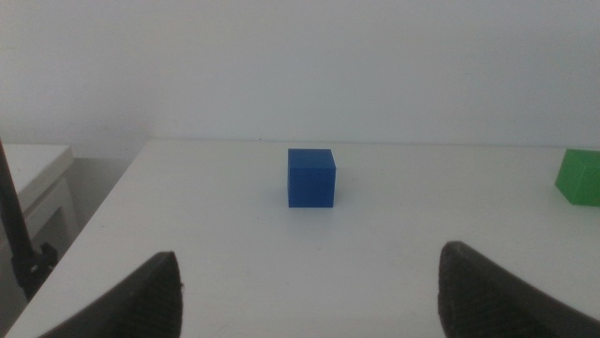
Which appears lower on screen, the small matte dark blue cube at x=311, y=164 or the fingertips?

the fingertips

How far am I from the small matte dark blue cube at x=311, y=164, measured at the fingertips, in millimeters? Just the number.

357

